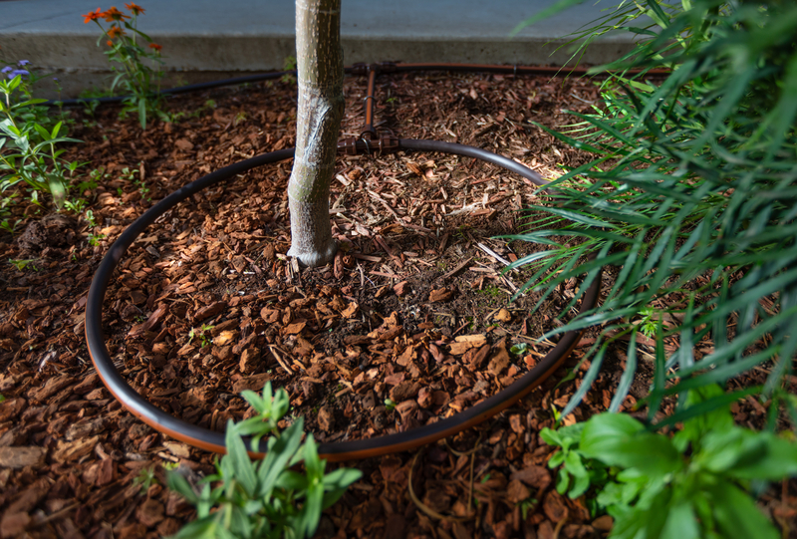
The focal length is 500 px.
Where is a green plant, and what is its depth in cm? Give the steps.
Location: (263, 480)
Edge pixels: (175, 536), (315, 446)
Size in pixels = sqrt((315 - 175)^2 + (536 - 446)^2) = 166 px
True size: about 16.3 cm
Distance from the camera = focal length * true size / size in pixels = 500 * 16.3 / 166 = 49.1 cm
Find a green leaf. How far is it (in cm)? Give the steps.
Location: (628, 445)
Edge pixels: (584, 429), (682, 463)
Size in pixels = sqrt((682 - 584)^2 + (463 - 429)^2) = 104 px
True size: about 9.1 cm
Distance from the camera = focal length * true size / size in pixels = 500 * 9.1 / 104 = 43.8 cm
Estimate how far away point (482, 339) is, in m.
0.735
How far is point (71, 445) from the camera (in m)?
0.639
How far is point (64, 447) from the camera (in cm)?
63.7
